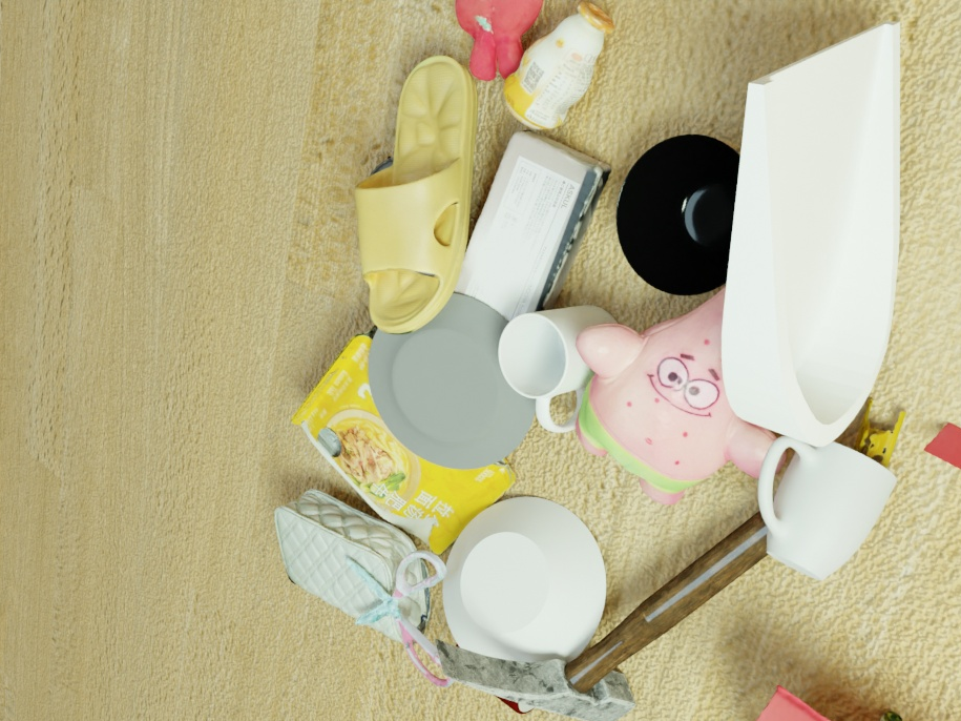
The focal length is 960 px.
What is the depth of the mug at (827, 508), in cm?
70.3
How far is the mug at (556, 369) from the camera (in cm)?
85.7
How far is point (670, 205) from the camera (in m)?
0.745
